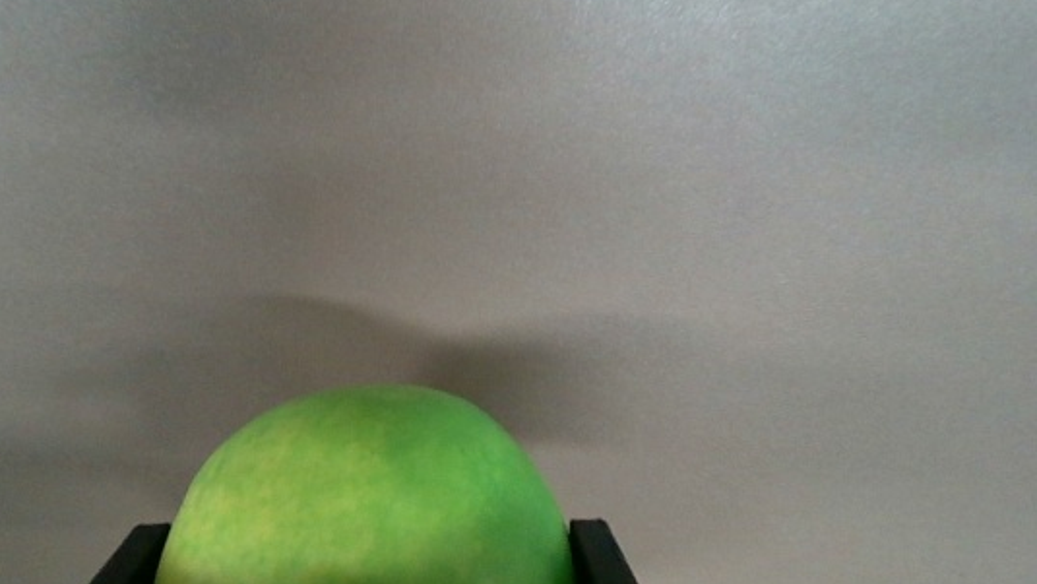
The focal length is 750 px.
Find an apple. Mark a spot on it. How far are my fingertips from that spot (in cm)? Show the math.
Where the fingertips would meet: pixel (371, 542), depth ≈ 16.4 cm
Apple: pixel (367, 565), depth ≈ 11.6 cm
Forward = object depth - fingertip depth = 11.6 - 16.4 = -4.8 cm
Right of the fingertips ≈ 0.2 cm
Down from the fingertips ≈ -1.4 cm
Straight-line distance = √(forward² + right² + down²) = √((-4.8)² + 0.2² + (-1.4)²) = 5.0 cm
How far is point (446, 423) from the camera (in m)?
0.138
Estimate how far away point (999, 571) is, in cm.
21.3
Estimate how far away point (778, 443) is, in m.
0.203
